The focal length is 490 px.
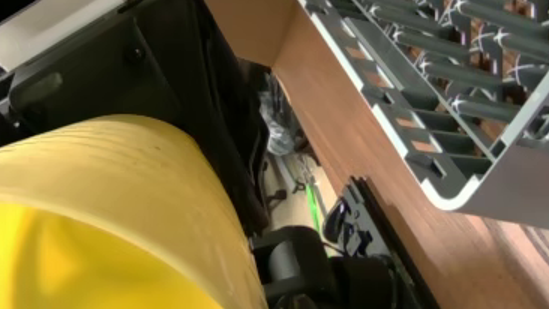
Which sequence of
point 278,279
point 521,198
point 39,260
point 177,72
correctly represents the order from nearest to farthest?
1. point 39,260
2. point 177,72
3. point 521,198
4. point 278,279

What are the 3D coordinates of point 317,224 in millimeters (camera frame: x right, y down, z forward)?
(64, 103, 730)

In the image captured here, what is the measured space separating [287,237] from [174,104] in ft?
0.978

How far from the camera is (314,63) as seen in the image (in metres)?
0.763

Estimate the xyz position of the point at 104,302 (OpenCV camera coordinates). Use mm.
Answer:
(-43, 37, 123)

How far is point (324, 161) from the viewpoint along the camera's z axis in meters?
0.698

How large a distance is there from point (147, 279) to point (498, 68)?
1.231ft

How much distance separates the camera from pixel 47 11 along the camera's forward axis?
0.169 metres

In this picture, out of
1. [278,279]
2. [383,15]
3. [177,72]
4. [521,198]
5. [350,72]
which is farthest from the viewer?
[383,15]

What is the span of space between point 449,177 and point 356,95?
0.983 feet

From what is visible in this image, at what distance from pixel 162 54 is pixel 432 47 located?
12.84 inches

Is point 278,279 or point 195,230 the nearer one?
point 195,230

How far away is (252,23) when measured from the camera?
845 millimetres

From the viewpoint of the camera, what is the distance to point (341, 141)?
663 millimetres

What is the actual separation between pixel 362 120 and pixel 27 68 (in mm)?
493

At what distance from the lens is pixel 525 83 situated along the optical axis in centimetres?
36.9

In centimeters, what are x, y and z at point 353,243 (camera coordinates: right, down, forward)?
(9.0, 10.2, 55.9)

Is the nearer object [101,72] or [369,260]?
[101,72]

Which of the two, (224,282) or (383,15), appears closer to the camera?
(224,282)

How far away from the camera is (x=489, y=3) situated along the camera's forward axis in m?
0.408

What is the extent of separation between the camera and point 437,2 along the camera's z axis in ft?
1.582

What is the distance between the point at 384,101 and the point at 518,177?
6.21 inches

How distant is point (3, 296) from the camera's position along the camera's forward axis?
112 millimetres
